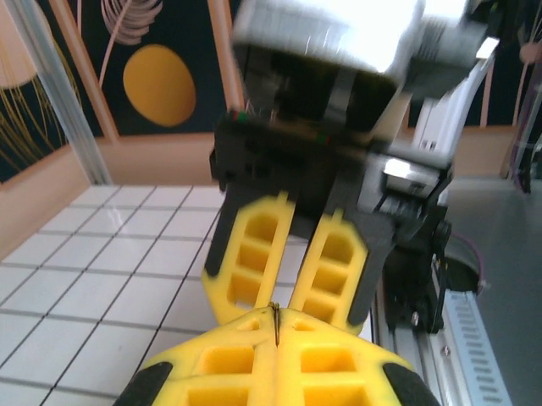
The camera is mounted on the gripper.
Comparing pixel (506, 75) and pixel (202, 365), the more distant object is pixel (506, 75).
Of pixel (388, 172) and pixel (24, 189), the one in front from the camera's view is pixel (388, 172).
Comparing how far pixel (122, 101) and pixel (167, 342) are from the camera, the farther is pixel (122, 101).
From the lens, pixel (358, 338) is about 7 cm away.
Pixel (358, 338) and pixel (388, 172) are 8 cm apart.
